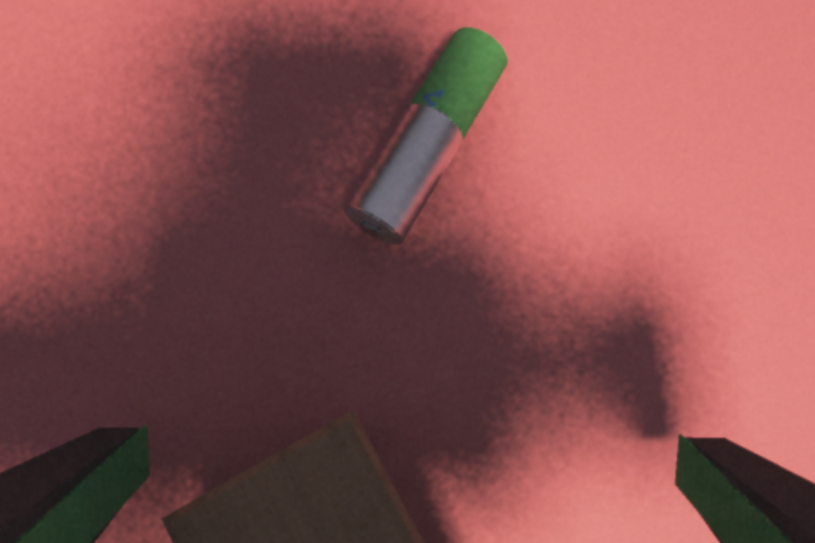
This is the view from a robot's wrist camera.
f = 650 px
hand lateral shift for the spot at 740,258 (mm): 77 right
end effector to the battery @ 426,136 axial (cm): 2.2
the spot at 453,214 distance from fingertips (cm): 5.4
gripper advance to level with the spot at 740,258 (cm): 3.4
